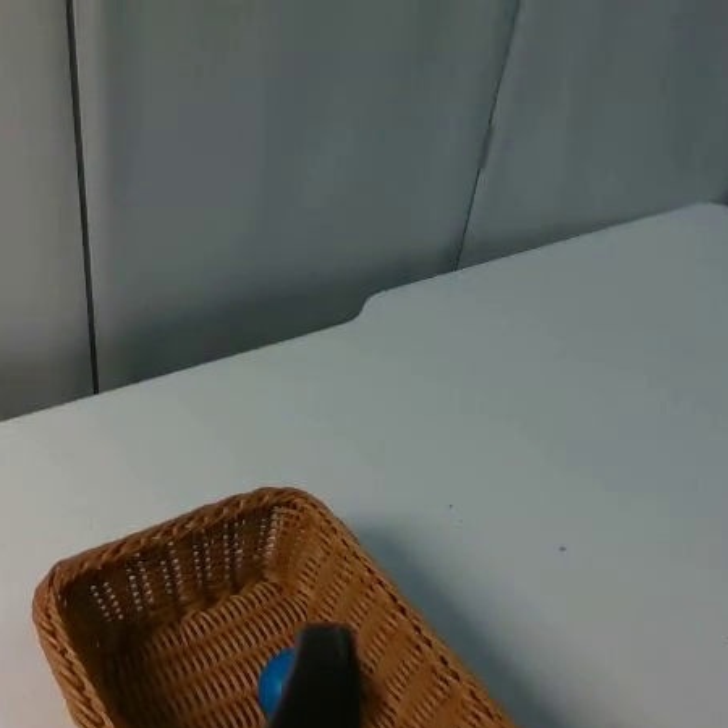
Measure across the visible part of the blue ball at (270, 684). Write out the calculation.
Real size ≈ 3.4 cm
Edge pixels: (262, 709), (283, 651)
Size in pixels = √((283 - 262)² + (709 - 651)²) = 62 px
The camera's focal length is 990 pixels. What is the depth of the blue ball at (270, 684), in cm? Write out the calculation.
Depth = focal length · real size / size in pixels = 990 · 3.4 / 62 = 54.3 cm
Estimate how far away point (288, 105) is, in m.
0.790
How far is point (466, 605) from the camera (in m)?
0.669
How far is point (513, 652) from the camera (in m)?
0.643
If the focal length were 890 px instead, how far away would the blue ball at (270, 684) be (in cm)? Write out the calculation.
Depth = focal length · real size / size in pixels = 890 · 3.4 / 62 = 48.8 cm
